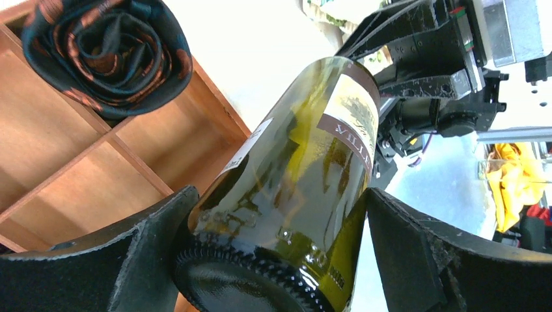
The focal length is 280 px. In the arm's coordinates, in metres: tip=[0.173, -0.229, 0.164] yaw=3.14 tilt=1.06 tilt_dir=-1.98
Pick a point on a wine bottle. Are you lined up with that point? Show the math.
Wine bottle: pixel (271, 230)
Where the gripper would land if lowered vertically: (280, 192)
Offset right in the image ≈ -0.037 m
Offset up in the image ≈ -0.007 m
Image right, in the arm's axes = (cos(yaw), sin(yaw)) = (cos(3.14), sin(3.14)) = (-1.000, 0.002)
Image up, in the arm's axes = (-sin(yaw), cos(yaw)) = (-0.002, -1.000)
Move = offset right · image right + offset up · image up = -0.037 · (-1.000, 0.002) + (-0.007) · (-0.002, -1.000) = (0.037, 0.007) m
Target = tip + move = (0.173, -0.229) + (0.037, 0.007) = (0.210, -0.222) m
Length of the move = √(0.037² + 0.007²) = 0.038 m
Lined up (within 0.02 m)? 0.038 ≥ 0.02, so no
